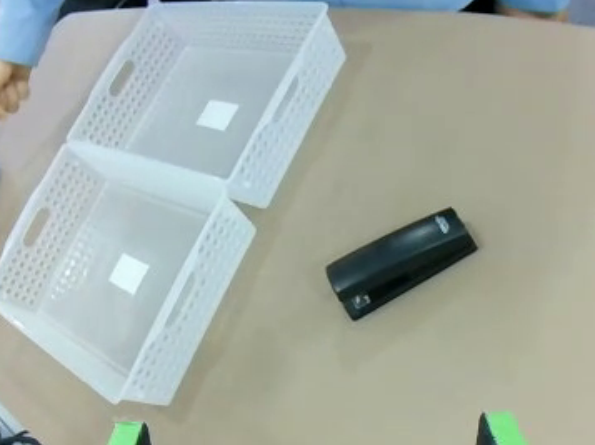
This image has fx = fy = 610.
Input: camera to the stapler distance pls
Output: approximately 45.7cm
Input: I need the length of the stapler.
Output: approximately 11.3cm
